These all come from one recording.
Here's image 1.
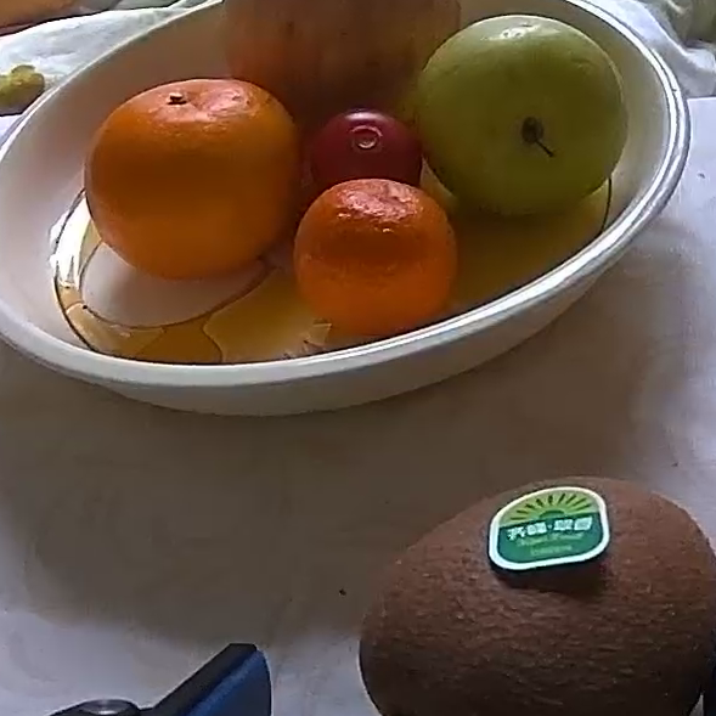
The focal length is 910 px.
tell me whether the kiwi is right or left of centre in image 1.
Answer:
right
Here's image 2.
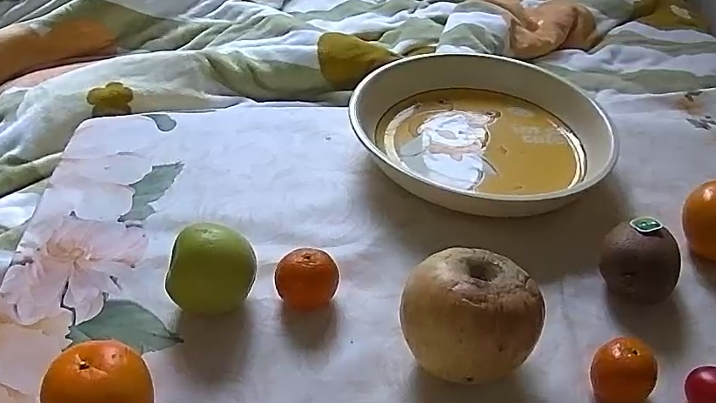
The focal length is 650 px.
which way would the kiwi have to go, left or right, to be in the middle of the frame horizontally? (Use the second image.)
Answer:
left
